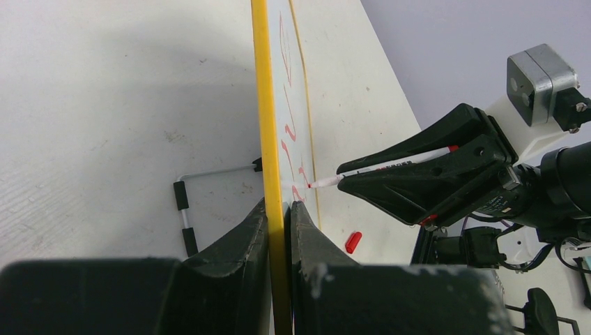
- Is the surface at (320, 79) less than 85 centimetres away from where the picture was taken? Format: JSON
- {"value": true}
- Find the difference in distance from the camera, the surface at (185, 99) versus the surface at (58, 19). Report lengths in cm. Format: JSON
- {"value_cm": 6.9}
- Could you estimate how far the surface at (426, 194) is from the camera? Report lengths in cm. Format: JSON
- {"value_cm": 25.8}
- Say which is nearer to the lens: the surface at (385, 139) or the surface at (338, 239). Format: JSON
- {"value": "surface at (338, 239)"}
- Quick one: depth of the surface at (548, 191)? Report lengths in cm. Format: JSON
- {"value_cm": 25.0}
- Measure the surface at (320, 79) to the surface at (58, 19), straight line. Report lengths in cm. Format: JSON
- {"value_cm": 35.5}
